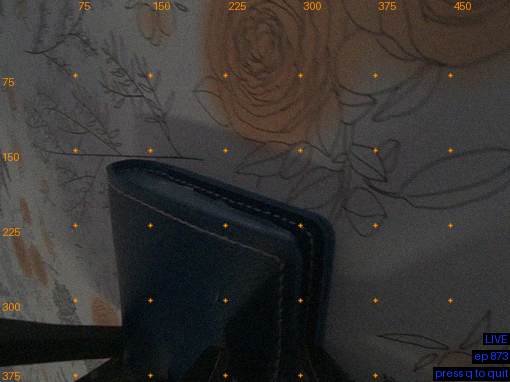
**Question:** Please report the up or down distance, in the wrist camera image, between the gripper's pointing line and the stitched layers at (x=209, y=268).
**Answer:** 0.021 m up.

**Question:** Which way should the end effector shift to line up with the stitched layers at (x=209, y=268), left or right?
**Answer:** Left, no doubt.

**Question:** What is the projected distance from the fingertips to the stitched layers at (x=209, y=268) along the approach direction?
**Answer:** 0.010 m or so.

